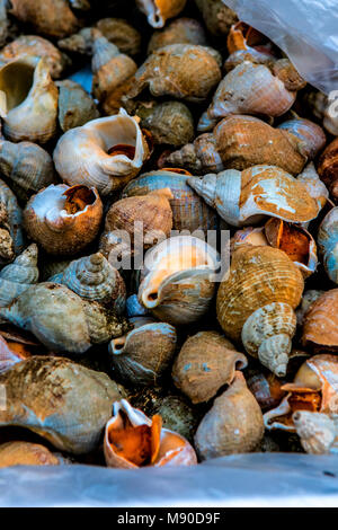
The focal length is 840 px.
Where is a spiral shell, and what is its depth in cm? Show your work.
Location: (261, 303)
Opposite edges: (255, 246), (276, 374)
Size in the image = sqrt((276 - 255)^2 + (374 - 246)^2) = 130 px
True size ≈ 6.6 cm
Depth = focal length * true size / size in the image = 840 * 6.6 / 130 = 42.6 cm
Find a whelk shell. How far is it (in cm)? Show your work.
Location: (256, 195)
Opposite edges: (189, 185), (317, 204)
Size in the image = sqrt((317 - 189)^2 + (204 - 185)^2) = 129 px
True size ≈ 7.0 cm
Depth = focal length * true size / size in the image = 840 * 7.0 / 129 = 45.6 cm
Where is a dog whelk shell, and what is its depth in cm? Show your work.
Location: (240, 148)
Opposite edges: (163, 160), (303, 144)
Size in the image = sqrt((303 - 163)^2 + (160 - 144)^2) = 141 px
True size ≈ 8.0 cm
Depth = focal length * true size / size in the image = 840 * 8.0 / 141 = 47.7 cm
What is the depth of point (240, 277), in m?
0.43
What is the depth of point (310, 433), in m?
0.38
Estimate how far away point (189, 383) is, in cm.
41.8
